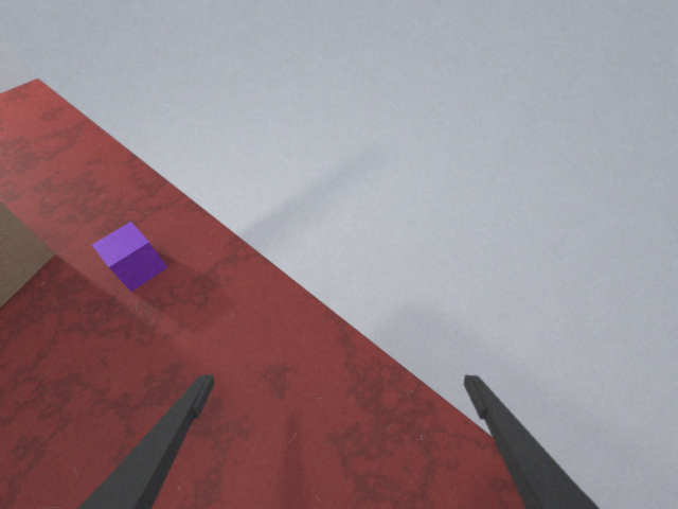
Camera distance of the spot at pixel (116, 144)?
a) 395 millimetres
b) 865 millimetres
a)
In this picture, how far from the camera is the cube near (129, 256)?
a) 479 millimetres
b) 257 millimetres
c) 74 millimetres
d) 137 millimetres
b)
the camera and the spot at pixel (326, 173) less than 2500 millimetres apart?
a) Yes
b) No
a)
Out of the spot at pixel (530, 259) and the spot at pixel (45, 94), which one is the farther away?
a) the spot at pixel (45, 94)
b) the spot at pixel (530, 259)
b)
What is the depth separation between the spot at pixel (84, 486) and the spot at pixel (45, 127), the farther of the two?
a) 233 millimetres
b) 392 millimetres
a)
How far would I have to move to get from the spot at pixel (530, 259) to the cube near (129, 256) in a straight line?
a) 594 millimetres
b) 1776 millimetres
c) 1027 millimetres
c)
